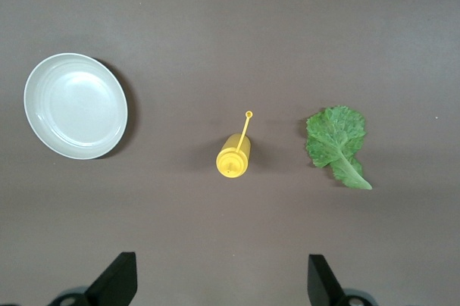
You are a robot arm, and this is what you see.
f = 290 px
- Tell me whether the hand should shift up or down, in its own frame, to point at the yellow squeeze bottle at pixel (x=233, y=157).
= up
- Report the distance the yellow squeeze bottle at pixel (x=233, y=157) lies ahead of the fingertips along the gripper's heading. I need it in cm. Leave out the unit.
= 26.8
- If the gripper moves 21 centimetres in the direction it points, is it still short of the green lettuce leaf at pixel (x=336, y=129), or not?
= yep
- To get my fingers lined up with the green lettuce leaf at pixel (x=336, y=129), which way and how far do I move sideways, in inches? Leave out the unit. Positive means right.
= 7.2
